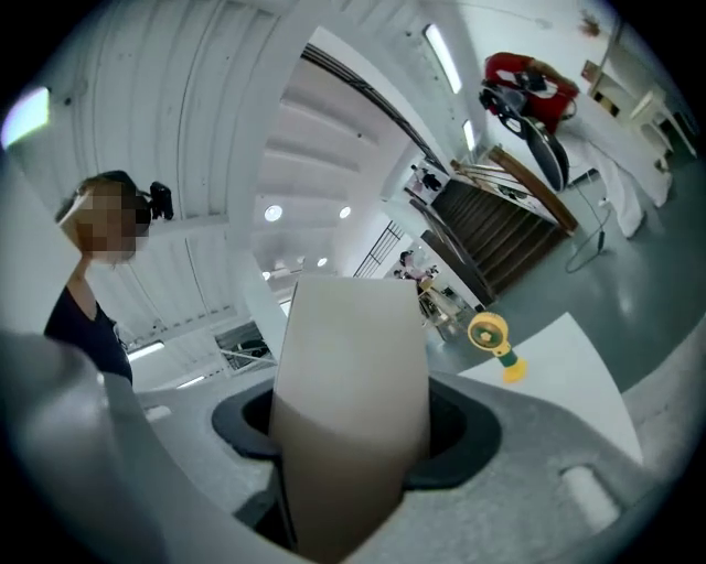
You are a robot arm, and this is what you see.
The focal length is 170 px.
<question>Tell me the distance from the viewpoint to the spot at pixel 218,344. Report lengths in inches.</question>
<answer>around 54.1 inches</answer>
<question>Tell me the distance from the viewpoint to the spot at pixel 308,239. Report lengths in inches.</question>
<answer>around 320.5 inches</answer>
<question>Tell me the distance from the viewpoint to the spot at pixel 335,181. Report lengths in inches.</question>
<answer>around 261.4 inches</answer>
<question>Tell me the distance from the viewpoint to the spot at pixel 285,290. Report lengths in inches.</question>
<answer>around 313.3 inches</answer>
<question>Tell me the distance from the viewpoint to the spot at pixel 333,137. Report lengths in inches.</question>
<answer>around 192.6 inches</answer>
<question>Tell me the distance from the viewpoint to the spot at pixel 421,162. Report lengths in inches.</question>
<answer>around 220.1 inches</answer>
